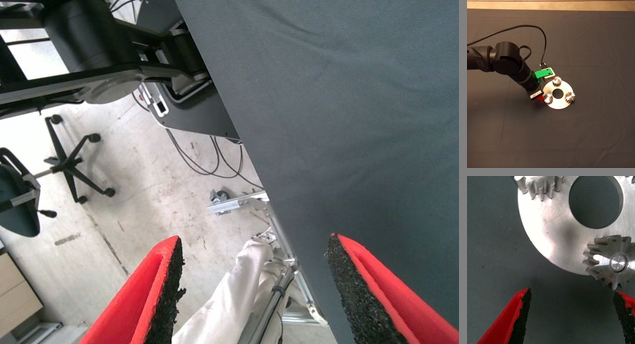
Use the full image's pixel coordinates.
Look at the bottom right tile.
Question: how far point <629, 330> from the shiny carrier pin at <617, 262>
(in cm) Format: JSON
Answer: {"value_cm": 4.6}

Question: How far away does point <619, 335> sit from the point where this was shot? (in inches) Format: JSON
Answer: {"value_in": 5.7}

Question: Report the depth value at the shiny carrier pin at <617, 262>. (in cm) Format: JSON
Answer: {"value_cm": 9.8}

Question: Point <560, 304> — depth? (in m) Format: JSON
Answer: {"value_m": 0.137}

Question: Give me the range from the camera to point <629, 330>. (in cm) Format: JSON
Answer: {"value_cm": 7.3}

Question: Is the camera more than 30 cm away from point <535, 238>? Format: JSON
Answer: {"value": false}

